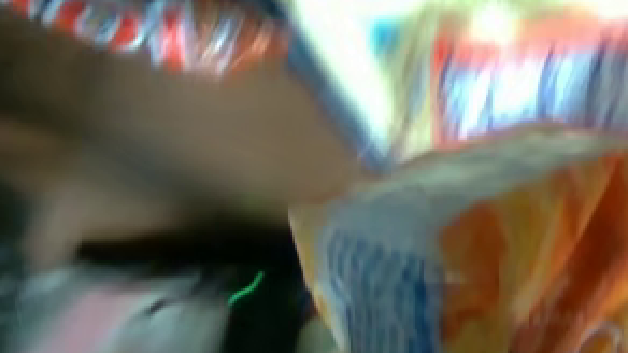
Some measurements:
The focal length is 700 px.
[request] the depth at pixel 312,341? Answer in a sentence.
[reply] Pixel 312,341 is at a depth of 47.2cm.
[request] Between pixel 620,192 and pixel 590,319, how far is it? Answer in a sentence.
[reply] In the real scene, pixel 590,319 and pixel 620,192 are separated by 2.1cm, point to point.
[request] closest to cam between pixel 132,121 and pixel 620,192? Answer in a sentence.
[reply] From the camera's viewpoint, the closer of pixel 132,121 and pixel 620,192 is pixel 620,192.
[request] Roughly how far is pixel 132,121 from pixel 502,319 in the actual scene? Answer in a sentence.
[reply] Measured point to point, pixel 132,121 and pixel 502,319 are 30.4cm apart.
